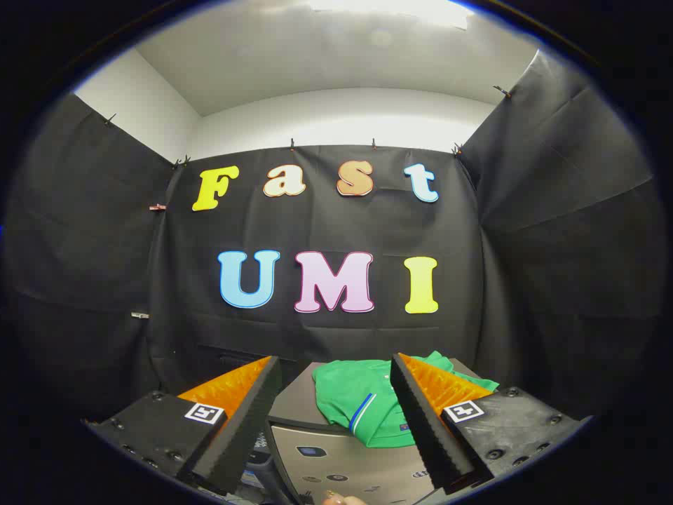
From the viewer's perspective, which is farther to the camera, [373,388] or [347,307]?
[347,307]

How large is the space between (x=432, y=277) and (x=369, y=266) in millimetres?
309

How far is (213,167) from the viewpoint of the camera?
1.254m

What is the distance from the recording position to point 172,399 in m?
0.058

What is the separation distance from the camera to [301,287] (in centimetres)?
102.9

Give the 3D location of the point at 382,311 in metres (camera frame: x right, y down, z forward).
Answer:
(0.205, 0.298, 0.978)

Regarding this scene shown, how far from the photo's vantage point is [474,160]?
3.310 feet

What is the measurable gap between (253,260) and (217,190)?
575 millimetres

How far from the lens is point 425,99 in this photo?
4.811 ft

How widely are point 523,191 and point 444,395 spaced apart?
0.996m

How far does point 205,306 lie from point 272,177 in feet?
2.903

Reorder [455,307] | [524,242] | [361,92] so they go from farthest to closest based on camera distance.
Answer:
[361,92] → [455,307] → [524,242]

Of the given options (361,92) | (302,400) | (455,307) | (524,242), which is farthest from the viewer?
(361,92)

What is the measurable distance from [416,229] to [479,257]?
368 mm

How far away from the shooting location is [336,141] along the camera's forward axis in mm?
1331

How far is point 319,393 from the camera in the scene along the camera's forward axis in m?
0.332

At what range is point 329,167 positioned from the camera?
122.1 centimetres

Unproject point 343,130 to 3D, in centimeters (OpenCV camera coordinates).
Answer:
(4.9, -96.5, 136.8)

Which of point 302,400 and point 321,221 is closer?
point 302,400

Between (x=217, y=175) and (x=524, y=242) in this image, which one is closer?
(x=524, y=242)

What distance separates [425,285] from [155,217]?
1.607 m

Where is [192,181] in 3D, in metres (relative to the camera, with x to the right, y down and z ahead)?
(-0.943, -0.547, 1.227)

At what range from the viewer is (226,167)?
1.246 metres
